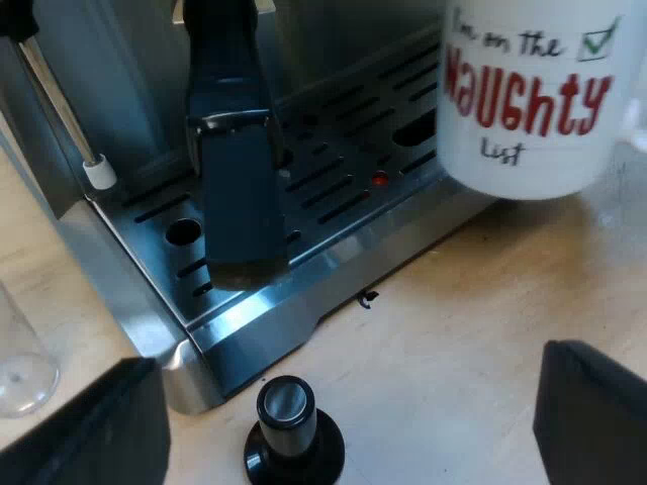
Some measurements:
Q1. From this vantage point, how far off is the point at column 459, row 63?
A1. About 9.8 inches

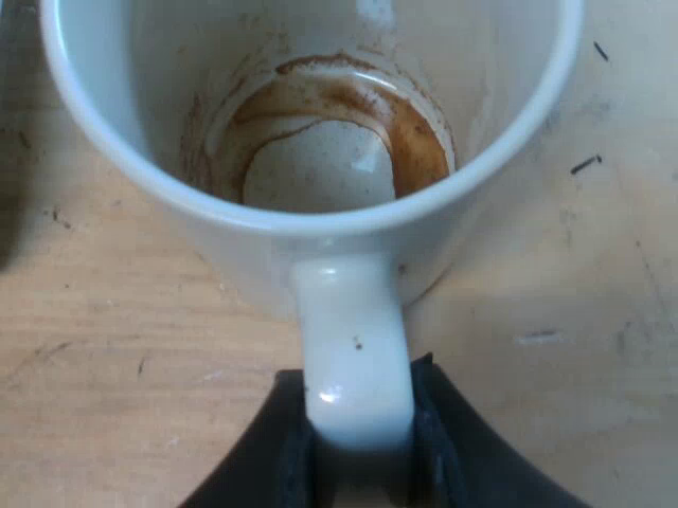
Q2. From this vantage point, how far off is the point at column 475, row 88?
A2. About 5.9 inches

